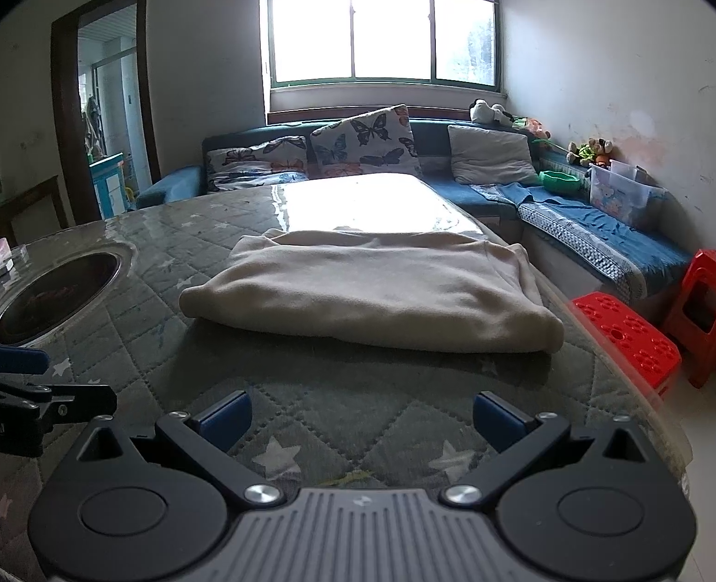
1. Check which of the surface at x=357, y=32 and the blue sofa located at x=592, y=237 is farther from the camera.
surface at x=357, y=32
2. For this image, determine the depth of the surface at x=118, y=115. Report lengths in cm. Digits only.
305.4
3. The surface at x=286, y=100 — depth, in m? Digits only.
2.393
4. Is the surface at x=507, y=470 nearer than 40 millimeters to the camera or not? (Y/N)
N
